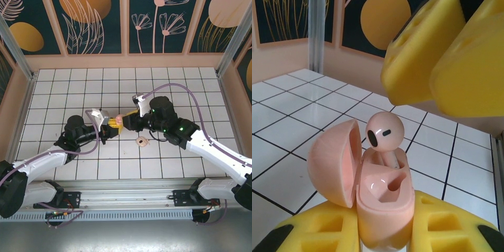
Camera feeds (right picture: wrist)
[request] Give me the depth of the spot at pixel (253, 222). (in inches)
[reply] 11 inches
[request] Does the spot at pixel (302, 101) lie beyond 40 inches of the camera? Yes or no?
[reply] no
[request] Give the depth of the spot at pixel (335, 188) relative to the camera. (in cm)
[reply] 6 centimeters
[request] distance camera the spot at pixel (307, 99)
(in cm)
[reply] 60 centimeters
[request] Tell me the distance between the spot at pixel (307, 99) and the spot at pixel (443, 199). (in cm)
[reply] 45 centimeters
